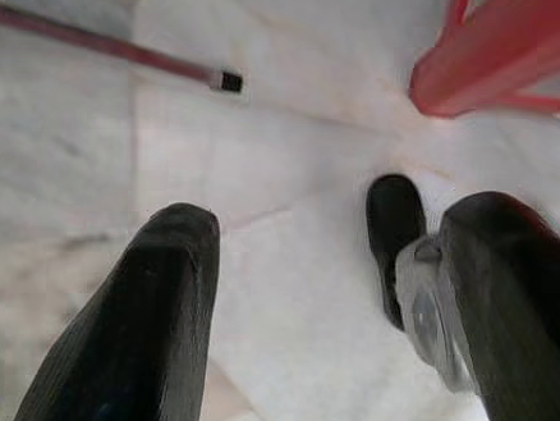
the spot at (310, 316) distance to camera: 0.67 m
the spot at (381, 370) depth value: 0.67 m
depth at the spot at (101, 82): 0.66 m
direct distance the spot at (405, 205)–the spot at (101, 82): 0.41 m
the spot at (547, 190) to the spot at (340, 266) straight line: 0.27 m
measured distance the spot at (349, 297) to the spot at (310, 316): 0.06 m
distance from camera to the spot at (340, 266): 0.66 m
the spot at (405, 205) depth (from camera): 0.62 m
